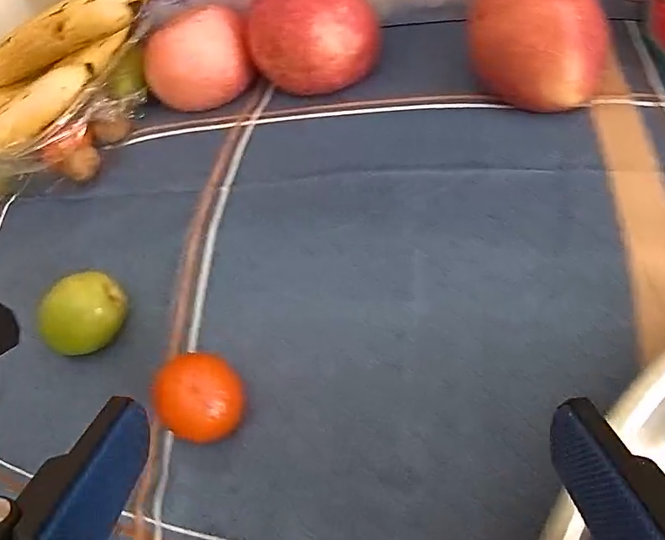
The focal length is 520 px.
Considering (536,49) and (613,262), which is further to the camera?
(536,49)

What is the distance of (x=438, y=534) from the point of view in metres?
0.163

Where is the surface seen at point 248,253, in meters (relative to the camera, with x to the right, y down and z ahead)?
(-0.040, -0.008, 0.247)

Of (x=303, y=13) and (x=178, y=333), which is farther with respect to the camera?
(x=303, y=13)

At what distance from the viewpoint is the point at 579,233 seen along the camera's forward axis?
20.0 cm

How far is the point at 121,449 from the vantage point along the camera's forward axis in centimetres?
9.2

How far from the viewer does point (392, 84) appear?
0.286m

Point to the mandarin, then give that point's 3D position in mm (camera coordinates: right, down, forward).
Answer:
(198, 397), at (-52, 49, 190)

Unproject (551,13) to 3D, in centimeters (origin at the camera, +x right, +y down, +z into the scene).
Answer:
(10.1, -11.9, 20.2)

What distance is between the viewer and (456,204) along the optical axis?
8.93 inches

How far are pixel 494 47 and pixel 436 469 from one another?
0.191 metres

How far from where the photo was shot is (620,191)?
0.204 meters

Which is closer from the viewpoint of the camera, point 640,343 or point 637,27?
point 640,343

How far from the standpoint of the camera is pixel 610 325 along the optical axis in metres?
0.178

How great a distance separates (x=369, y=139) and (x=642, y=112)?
0.149 meters

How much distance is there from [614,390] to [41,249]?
32.8 centimetres

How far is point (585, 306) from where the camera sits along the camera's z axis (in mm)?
185

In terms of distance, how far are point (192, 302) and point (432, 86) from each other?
176 mm
